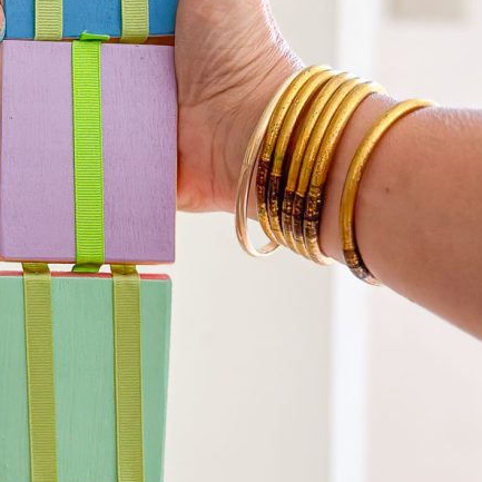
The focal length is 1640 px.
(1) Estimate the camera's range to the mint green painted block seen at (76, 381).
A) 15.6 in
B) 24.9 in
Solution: B) 24.9 in
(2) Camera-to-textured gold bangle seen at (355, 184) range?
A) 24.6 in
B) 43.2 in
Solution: A) 24.6 in
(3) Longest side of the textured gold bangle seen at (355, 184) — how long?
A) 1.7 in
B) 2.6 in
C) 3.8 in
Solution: B) 2.6 in
